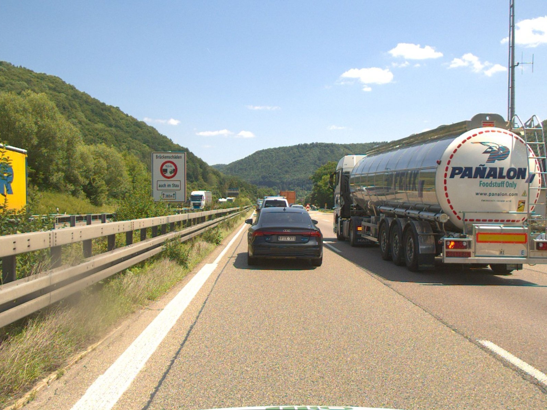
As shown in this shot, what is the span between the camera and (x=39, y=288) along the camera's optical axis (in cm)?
544

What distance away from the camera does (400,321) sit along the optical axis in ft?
24.0

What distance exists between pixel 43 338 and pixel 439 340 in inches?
166

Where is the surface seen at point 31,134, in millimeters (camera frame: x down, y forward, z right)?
(-7259, 60034, -26192)

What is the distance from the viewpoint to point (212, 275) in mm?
11835

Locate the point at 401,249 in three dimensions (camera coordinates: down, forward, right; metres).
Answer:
(1.08, 14.17, 3.29)

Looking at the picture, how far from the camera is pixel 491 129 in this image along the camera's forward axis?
11107 mm

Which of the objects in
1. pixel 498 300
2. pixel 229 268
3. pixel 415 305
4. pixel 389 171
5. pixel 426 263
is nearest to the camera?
pixel 415 305

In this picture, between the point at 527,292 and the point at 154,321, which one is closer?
the point at 154,321

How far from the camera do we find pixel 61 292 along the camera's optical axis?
6047 mm

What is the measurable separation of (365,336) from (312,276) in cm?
535

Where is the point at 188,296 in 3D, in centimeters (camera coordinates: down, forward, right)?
(144, 913, -140)

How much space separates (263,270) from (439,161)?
15.1ft

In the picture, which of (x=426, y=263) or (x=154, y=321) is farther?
(x=426, y=263)

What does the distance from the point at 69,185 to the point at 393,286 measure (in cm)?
6982

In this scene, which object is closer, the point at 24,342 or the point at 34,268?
the point at 24,342

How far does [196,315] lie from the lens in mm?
7497

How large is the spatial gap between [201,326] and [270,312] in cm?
127

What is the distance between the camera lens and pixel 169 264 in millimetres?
11442

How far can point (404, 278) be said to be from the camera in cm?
1162

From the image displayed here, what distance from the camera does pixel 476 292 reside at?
9.87 m

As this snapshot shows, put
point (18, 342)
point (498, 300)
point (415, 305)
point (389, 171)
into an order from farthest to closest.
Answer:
point (389, 171)
point (498, 300)
point (415, 305)
point (18, 342)

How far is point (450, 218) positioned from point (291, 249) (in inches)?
140
